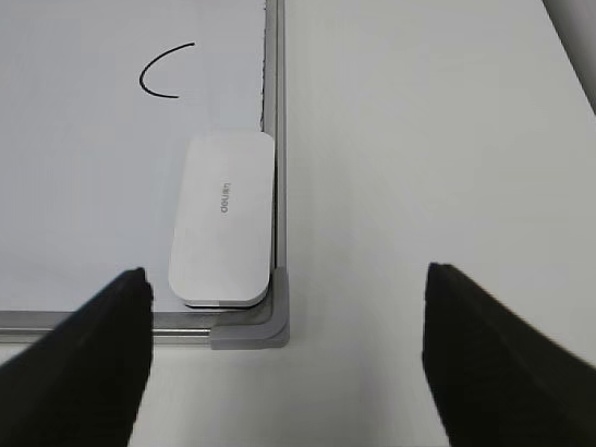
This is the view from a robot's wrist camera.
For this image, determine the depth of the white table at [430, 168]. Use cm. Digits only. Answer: 42
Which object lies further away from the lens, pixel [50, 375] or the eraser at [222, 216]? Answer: eraser at [222, 216]
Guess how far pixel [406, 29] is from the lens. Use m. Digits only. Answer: 0.50
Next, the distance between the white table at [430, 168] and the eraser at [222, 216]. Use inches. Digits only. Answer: 7
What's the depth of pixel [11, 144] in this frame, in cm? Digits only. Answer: 40
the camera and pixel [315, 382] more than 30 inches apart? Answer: Nope.
